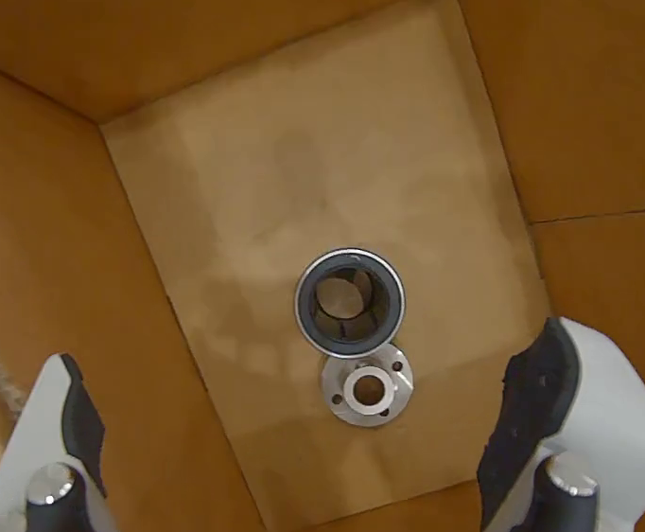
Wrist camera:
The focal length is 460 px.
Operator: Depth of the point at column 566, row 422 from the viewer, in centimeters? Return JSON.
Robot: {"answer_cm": 7.9}
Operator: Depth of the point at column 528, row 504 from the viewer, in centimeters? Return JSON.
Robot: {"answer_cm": 6.9}
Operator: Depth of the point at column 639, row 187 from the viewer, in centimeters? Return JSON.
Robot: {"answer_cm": 16.8}
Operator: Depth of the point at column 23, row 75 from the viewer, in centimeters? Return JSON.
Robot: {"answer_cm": 20.0}
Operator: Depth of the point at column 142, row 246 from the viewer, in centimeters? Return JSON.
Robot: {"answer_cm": 27.0}
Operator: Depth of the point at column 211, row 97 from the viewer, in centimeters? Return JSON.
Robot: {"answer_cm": 26.9}
